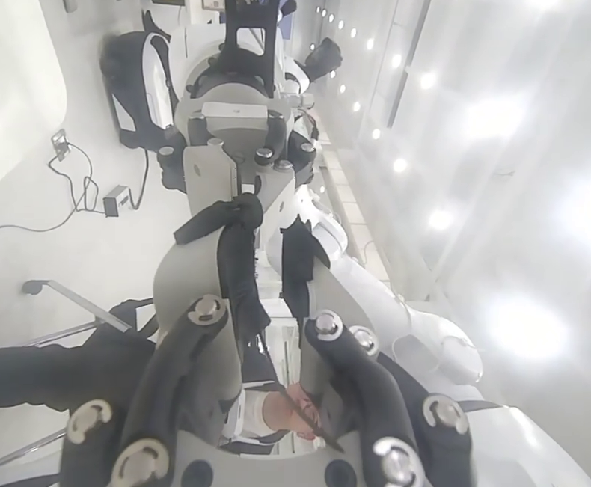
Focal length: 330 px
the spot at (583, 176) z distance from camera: 3.60 m
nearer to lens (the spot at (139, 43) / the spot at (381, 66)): the spot at (139, 43)
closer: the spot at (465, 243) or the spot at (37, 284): the spot at (37, 284)
